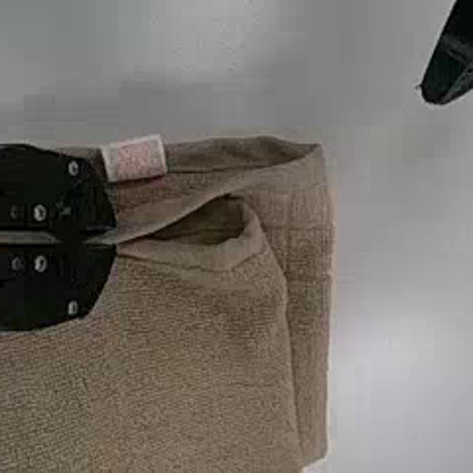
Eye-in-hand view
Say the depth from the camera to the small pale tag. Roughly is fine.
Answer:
About 8 inches.
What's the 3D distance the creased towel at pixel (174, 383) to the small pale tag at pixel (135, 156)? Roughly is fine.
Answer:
About 5 inches.
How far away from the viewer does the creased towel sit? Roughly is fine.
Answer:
About 9 inches.
